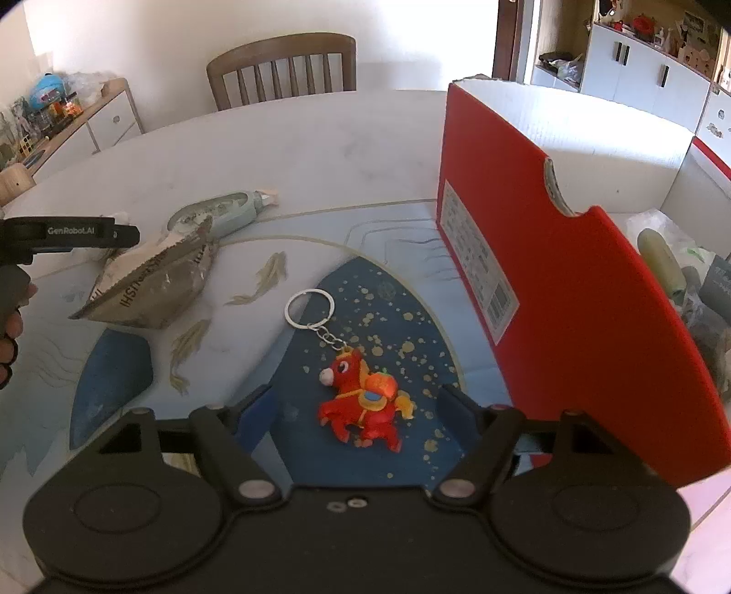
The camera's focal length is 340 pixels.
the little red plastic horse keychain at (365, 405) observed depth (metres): 0.145
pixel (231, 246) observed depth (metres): 0.232
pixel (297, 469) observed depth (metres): 0.145
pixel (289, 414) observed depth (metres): 0.161
